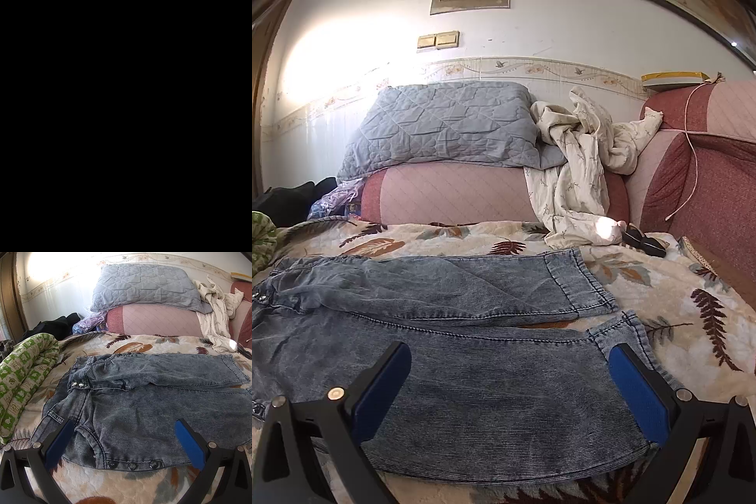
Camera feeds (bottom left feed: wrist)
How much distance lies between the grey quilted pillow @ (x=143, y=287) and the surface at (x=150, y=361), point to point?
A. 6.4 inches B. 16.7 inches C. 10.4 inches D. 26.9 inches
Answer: B
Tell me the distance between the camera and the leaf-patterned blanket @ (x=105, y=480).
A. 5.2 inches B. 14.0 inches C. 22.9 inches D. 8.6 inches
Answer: A
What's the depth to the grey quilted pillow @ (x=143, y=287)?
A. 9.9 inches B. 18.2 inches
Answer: B
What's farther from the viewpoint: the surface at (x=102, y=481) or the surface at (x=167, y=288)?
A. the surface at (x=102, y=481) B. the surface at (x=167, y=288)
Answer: B
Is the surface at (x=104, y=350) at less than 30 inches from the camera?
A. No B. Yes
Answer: B
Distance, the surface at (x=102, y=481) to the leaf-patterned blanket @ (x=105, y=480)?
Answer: 0.2 inches
